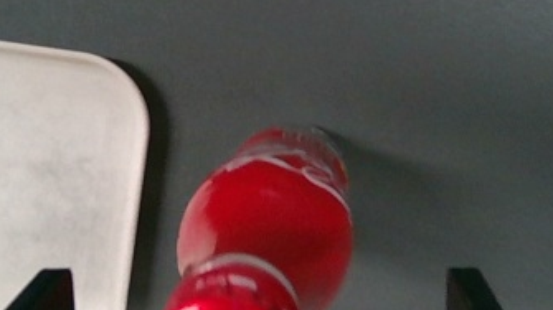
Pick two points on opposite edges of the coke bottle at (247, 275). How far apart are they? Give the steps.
Actual size: about 4.2 cm
Endpoints: (176, 252), (328, 303)
Apparent size = sqrt((328 - 176)^2 + (303 - 252)^2) = 160 px
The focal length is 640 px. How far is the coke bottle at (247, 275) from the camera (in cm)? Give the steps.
Depth = focal length * actual size / apparent size = 640 * 4.2 / 160 = 16.8 cm
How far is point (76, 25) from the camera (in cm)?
29.9
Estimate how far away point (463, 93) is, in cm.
29.2
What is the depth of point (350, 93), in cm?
29.4
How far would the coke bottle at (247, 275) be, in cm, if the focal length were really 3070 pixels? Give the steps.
Depth = focal length * actual size / apparent size = 3070 * 4.2 / 160 = 80.6 cm
